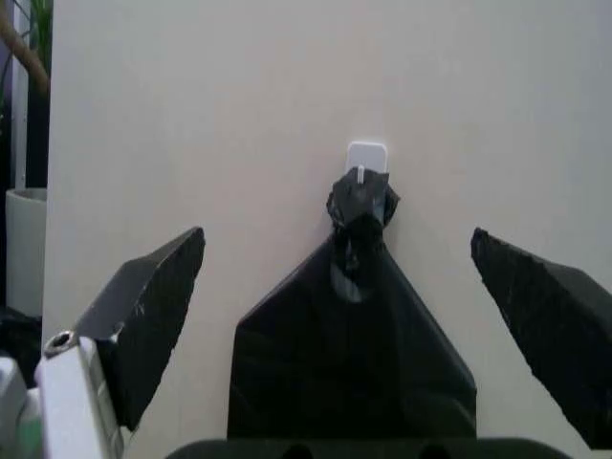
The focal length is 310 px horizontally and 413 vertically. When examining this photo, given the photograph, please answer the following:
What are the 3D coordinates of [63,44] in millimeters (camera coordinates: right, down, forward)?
(-429, -252, 549)

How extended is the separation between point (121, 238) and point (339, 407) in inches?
15.88

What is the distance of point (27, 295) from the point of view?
0.809 m

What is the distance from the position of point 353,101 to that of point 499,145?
0.555 feet

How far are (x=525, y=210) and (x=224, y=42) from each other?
0.417m

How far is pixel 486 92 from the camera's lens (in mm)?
342

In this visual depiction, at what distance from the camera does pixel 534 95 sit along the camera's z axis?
1.073 feet

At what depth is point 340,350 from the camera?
1.247ft

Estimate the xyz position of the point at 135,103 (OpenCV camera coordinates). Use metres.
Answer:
(-0.273, -0.157, 0.502)

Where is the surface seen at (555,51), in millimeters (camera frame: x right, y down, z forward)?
(262, -141, 320)

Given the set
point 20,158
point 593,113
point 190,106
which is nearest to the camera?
point 593,113

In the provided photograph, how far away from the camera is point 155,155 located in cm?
49.1

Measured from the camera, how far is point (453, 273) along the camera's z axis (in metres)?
0.354

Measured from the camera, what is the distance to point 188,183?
18.55 inches

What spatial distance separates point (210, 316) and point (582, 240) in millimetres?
455

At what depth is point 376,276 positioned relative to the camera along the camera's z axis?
0.368 meters

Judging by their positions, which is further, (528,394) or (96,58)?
(96,58)

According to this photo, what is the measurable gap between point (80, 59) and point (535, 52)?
67.6 cm

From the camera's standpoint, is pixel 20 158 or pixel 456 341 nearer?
pixel 456 341

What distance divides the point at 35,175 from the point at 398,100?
4.116 feet

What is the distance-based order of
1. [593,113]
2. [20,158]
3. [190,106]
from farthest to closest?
[20,158]
[190,106]
[593,113]

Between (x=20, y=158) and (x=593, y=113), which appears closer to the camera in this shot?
(x=593, y=113)

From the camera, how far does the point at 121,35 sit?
509mm
